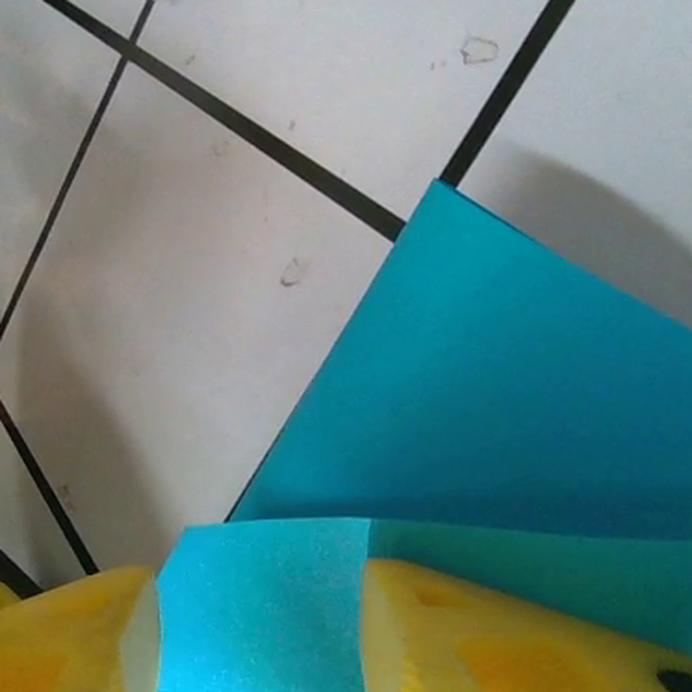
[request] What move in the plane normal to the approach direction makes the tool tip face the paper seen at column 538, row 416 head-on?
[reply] Right 3.1 centimetres, then up 2.7 centimetres
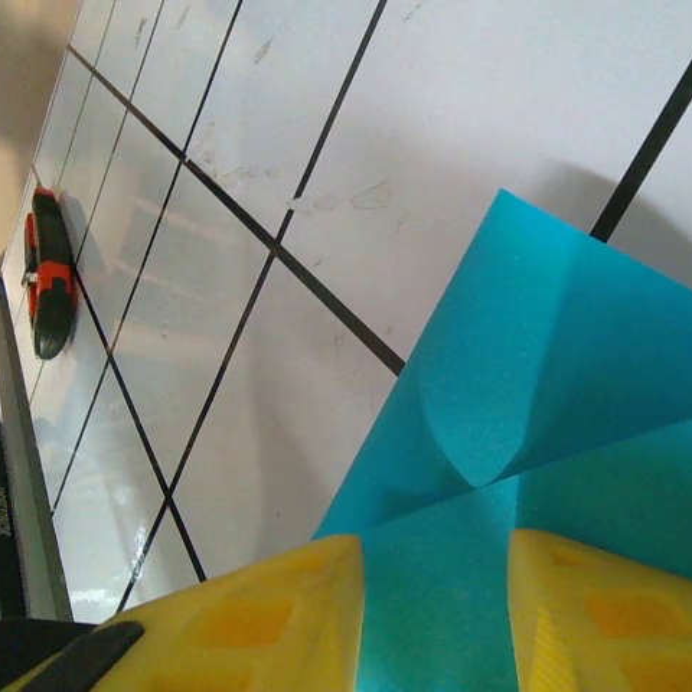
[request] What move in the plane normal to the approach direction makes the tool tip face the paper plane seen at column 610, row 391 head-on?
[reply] Right 2.6 centimetres, then up 2.9 centimetres
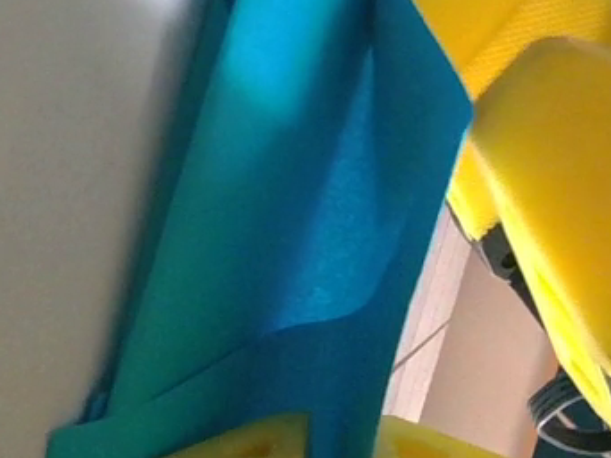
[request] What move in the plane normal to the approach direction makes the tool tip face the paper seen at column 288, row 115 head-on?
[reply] Left 0.5 centimetres, then up 4.5 centimetres
